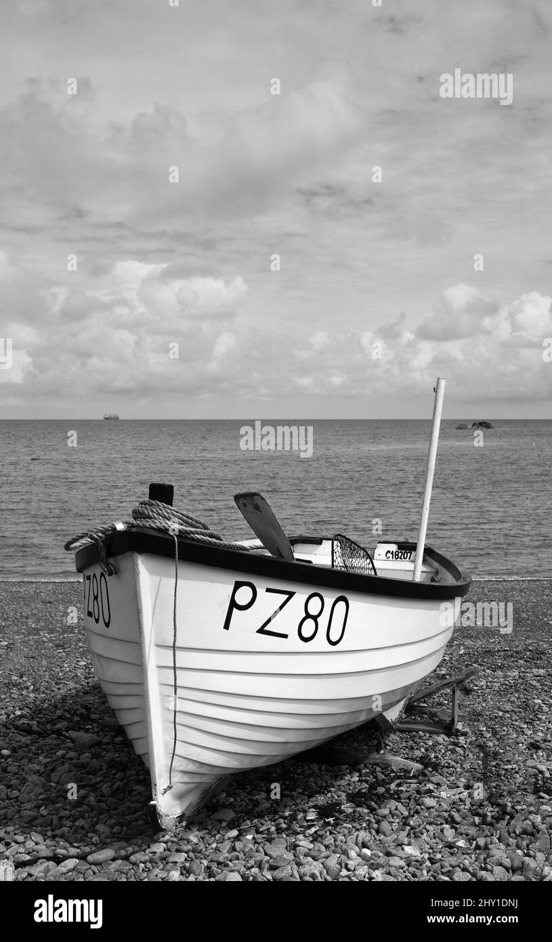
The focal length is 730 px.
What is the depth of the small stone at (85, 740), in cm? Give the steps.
Edge pixels: (68, 738), (98, 738)
Actual span ~ 30.6 cm
Apparent span = 98 - 68 = 30 px
Depth = focal length * actual span / apparent span = 730 * 30.6 / 30 = 744.6 cm
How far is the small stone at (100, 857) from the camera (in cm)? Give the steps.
Edge pixels: (87, 862), (115, 853)
Actual span ~ 21.0 cm
Apparent span = sqrt((115 - 87)**2 + (862 - 853)**2) = 29 px
Depth = focal length * actual span / apparent span = 730 * 21.0 / 29 = 528.6 cm
